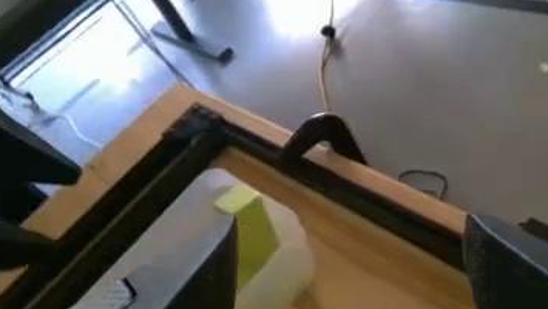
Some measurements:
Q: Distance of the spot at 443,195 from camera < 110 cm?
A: no
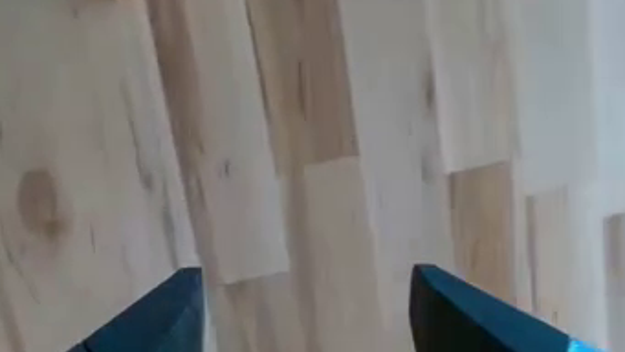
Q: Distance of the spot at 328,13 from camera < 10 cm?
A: no
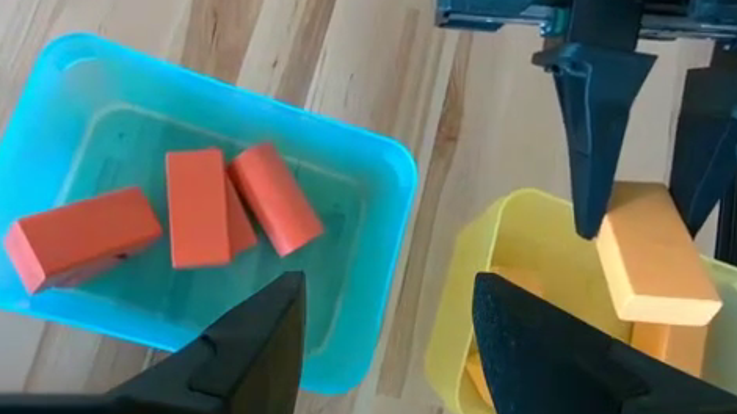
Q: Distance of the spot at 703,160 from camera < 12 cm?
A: no
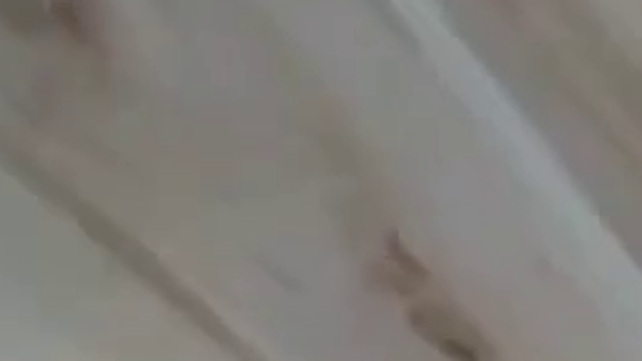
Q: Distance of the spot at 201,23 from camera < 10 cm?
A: no
